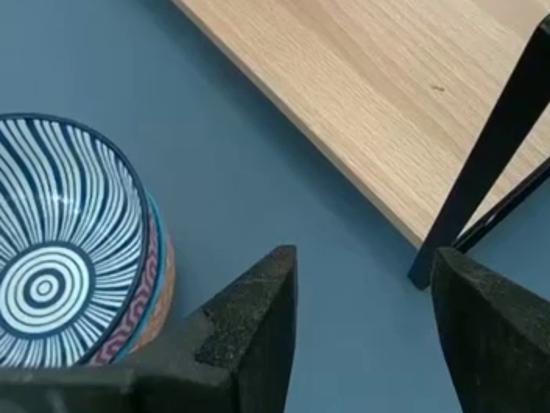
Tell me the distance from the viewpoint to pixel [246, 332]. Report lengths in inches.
2.7
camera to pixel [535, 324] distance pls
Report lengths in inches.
2.7
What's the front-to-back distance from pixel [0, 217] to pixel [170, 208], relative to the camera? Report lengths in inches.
2.0
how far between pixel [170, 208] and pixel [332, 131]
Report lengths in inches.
4.1
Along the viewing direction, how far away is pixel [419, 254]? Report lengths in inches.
8.9
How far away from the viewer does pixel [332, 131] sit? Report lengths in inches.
10.0
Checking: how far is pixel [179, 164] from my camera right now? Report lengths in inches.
12.1
